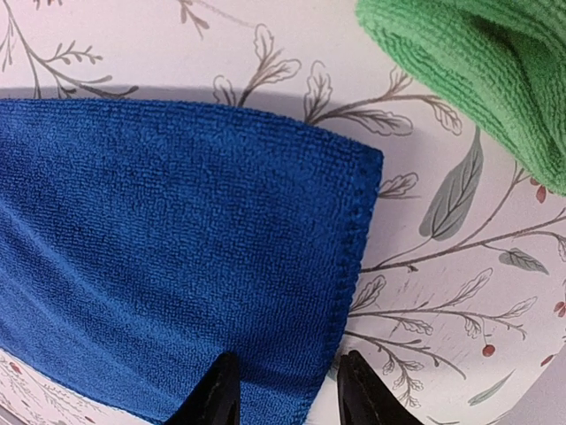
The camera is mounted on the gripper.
**i need the depth for the spot at x=349, y=124
A. 0.129m
B. 0.071m**
B

**What's the camera depth reading for the spot at x=476, y=93?
A. 0.125m
B. 0.058m**
B

**Guess how far the spot at x=179, y=322 is from the lens.
A. 0.086m
B. 0.154m**
A

**Can you estimate how far the spot at x=279, y=191 is from the spot at x=270, y=359?
A. 0.056m
B. 0.079m**
A

**Along the viewing direction, how far away is the spot at x=26, y=221?
A. 0.042m
B. 0.075m**
B

